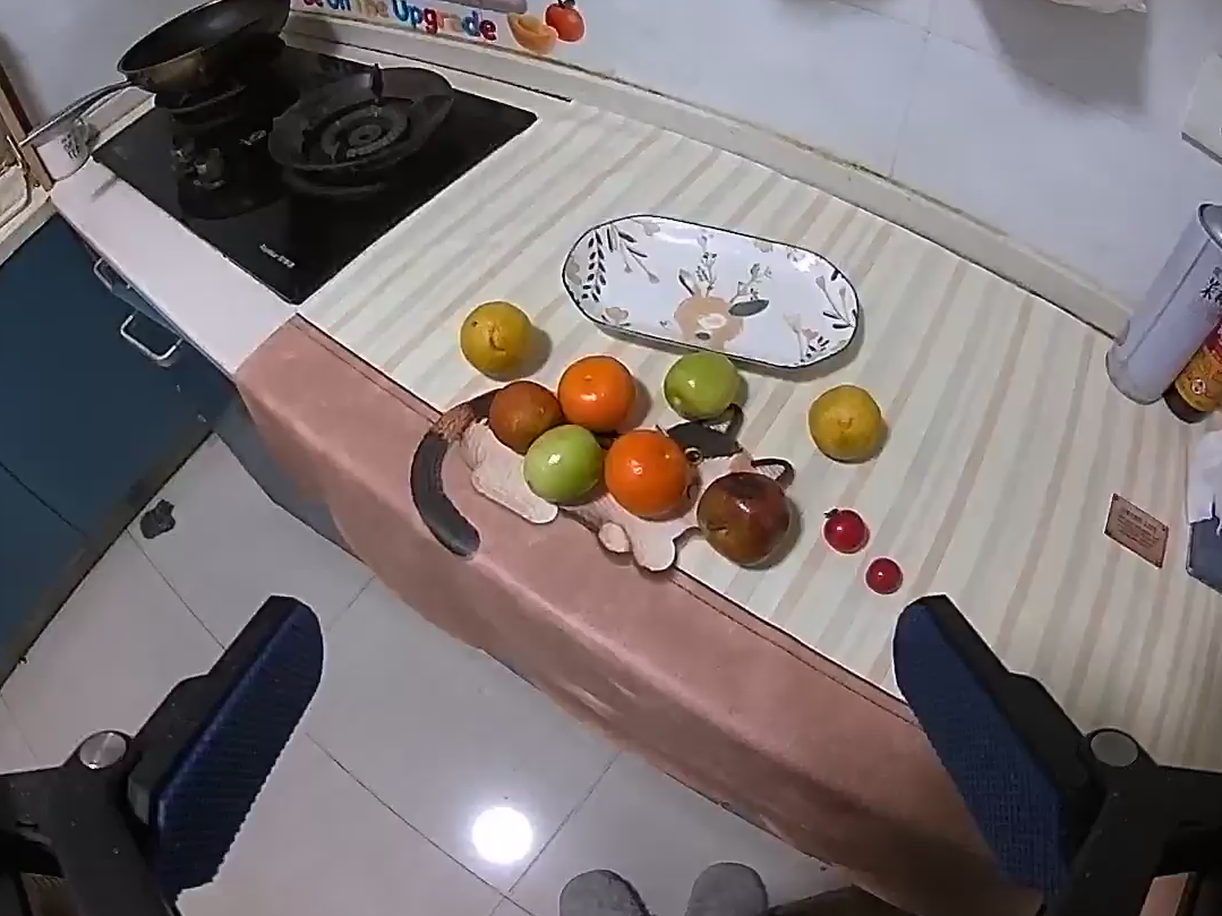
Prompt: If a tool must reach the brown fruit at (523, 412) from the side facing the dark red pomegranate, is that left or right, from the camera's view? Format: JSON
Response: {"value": "right"}

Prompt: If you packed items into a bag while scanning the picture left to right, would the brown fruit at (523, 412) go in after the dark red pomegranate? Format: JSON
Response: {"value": "no"}

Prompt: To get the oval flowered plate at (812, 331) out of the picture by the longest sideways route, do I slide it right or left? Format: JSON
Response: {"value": "left"}

